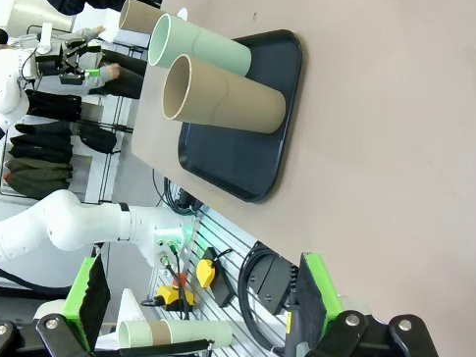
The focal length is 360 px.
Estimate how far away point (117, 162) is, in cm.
448.6
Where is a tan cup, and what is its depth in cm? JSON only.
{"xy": [205, 94], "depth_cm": 42.3}
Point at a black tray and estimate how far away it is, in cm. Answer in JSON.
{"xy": [238, 160], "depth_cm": 58.5}
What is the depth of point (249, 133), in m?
0.565
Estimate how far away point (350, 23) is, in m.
0.394
